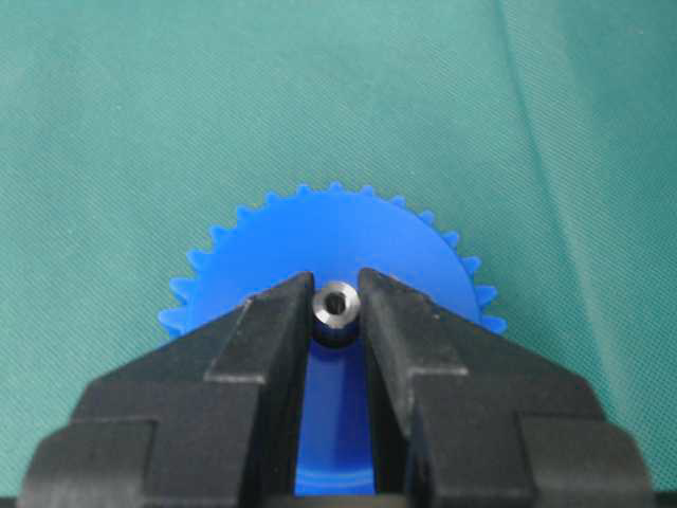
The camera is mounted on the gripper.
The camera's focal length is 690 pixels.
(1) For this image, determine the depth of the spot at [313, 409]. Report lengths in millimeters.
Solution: 164 millimeters
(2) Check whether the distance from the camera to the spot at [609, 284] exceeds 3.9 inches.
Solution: Yes
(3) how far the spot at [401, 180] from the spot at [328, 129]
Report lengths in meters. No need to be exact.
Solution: 0.03 meters
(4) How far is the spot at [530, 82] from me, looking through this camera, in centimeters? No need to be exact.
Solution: 24 centimeters
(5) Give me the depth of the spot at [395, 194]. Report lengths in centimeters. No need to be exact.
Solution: 22 centimeters
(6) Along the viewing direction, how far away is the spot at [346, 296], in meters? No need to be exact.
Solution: 0.16 meters
